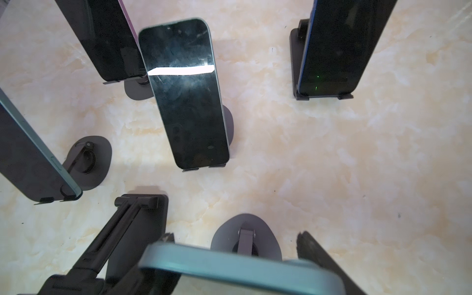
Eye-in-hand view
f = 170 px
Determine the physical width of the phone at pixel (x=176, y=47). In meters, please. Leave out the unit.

0.069

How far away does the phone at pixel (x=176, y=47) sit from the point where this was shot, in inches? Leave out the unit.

6.3

